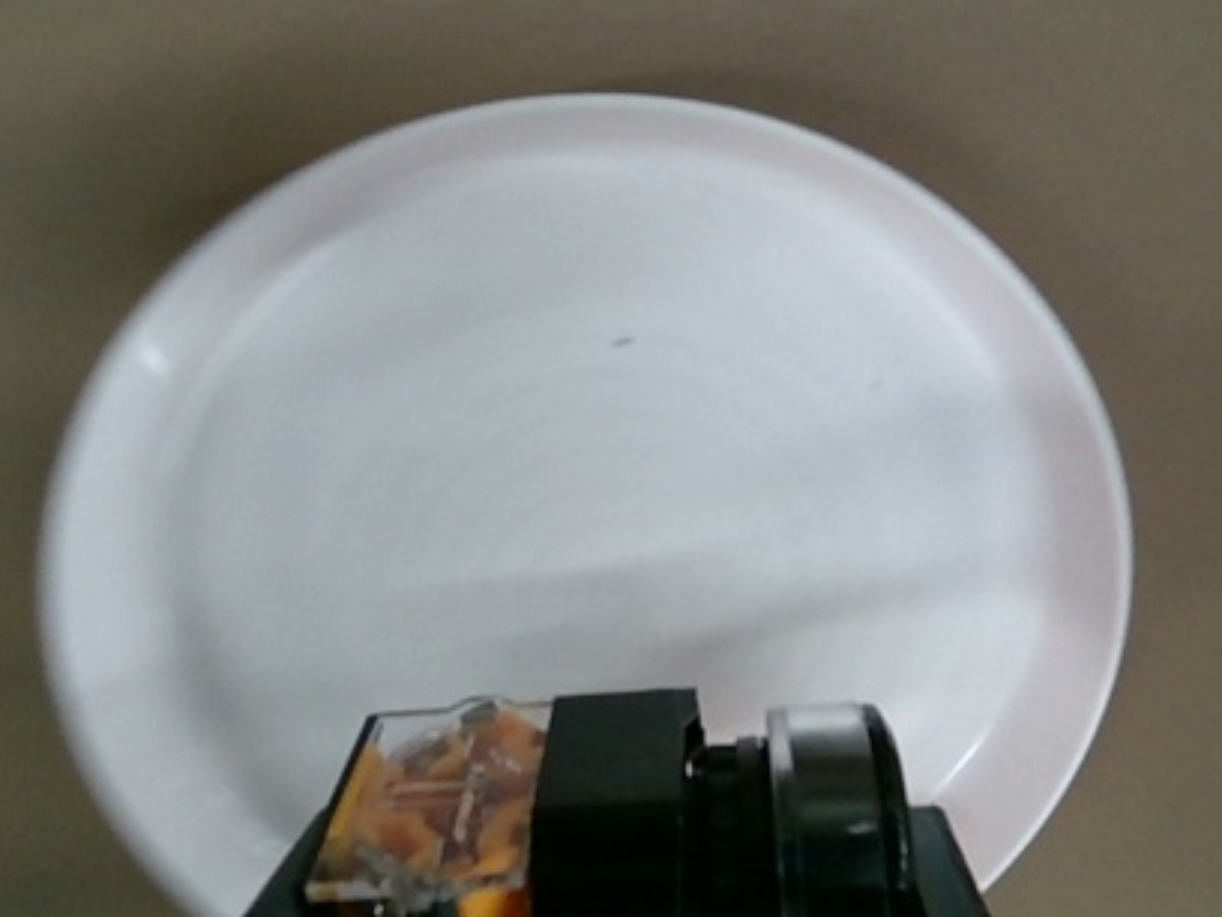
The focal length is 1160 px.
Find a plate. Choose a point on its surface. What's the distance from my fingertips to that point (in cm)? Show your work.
Where the fingertips would meet: at (630, 849), depth ≈ 16.4 cm
Plate: at (552, 394), depth ≈ 20.2 cm
Ahead = object depth - fingertip depth = 20.2 - 16.4 = 3.8 cm
Right of the fingertips ≈ -1.6 cm
Down from the fingertips ≈ -6.6 cm
Distance = √(ahead² + right² + down²) = √(3.8² + (-1.6)² + (-6.6)²) = 7.8 cm
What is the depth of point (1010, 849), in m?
0.227
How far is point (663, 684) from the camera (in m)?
0.223
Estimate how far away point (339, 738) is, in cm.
22.1
